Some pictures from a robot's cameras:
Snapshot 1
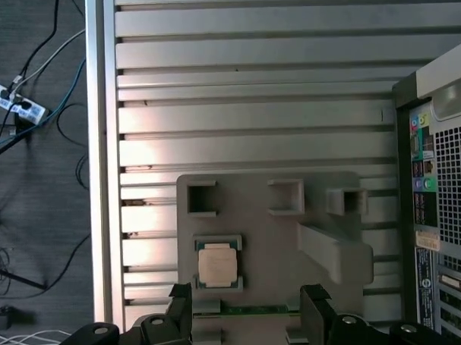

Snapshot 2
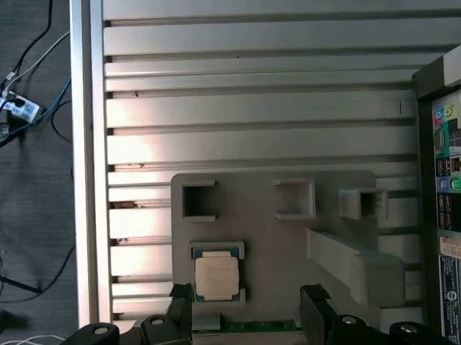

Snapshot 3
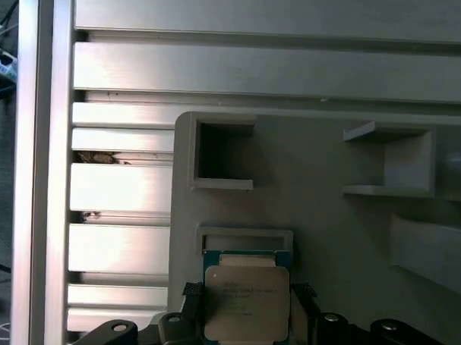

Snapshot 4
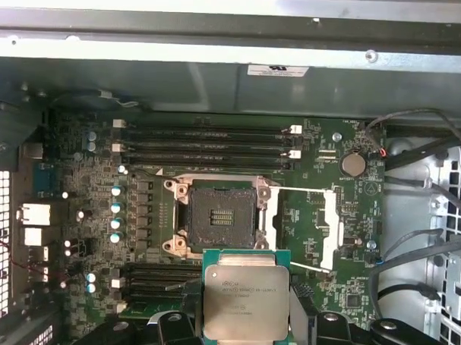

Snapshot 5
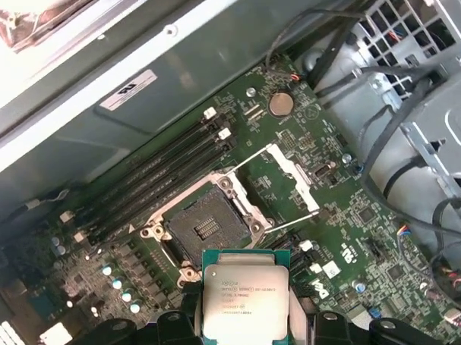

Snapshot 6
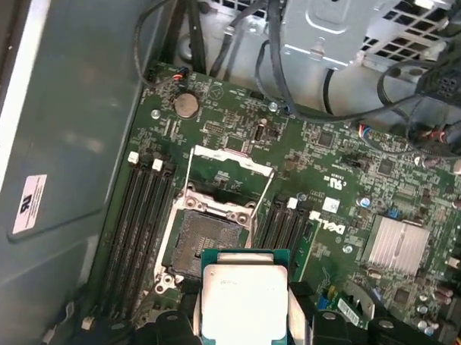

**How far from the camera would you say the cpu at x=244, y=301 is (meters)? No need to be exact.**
0.14 meters.

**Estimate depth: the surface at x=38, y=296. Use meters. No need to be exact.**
0.20 meters.

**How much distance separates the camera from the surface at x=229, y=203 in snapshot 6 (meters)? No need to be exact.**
0.25 meters.

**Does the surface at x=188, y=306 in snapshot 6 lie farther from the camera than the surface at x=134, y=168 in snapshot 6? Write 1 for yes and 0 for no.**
0

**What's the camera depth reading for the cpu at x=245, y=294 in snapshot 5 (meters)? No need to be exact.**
0.14 meters.

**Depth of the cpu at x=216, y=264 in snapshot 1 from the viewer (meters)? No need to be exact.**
0.33 meters.

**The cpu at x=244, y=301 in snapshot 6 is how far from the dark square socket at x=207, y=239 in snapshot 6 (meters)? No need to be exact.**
0.12 meters.

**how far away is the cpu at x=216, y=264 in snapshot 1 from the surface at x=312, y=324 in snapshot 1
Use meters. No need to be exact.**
0.22 meters.

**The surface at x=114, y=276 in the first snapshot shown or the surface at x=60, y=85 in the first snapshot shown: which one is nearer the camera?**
The surface at x=114, y=276 in the first snapshot shown.

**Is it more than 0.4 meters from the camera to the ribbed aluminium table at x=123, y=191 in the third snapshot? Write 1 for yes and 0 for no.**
0

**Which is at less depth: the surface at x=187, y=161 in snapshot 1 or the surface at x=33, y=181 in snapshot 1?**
The surface at x=187, y=161 in snapshot 1.

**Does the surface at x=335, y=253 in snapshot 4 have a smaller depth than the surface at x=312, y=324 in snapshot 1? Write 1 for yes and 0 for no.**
0

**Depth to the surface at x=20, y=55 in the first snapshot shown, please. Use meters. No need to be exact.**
1.20 meters.

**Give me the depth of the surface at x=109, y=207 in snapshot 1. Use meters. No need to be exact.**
0.36 meters.

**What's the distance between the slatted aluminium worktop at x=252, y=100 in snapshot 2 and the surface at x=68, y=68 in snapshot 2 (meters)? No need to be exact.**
1.11 meters.

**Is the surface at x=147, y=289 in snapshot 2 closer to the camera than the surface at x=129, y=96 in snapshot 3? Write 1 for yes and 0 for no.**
0

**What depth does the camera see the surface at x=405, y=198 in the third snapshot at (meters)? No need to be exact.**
0.19 meters.

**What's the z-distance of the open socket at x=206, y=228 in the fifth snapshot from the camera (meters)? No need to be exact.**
0.26 meters.

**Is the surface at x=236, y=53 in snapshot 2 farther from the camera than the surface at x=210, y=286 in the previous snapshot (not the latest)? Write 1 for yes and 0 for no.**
1

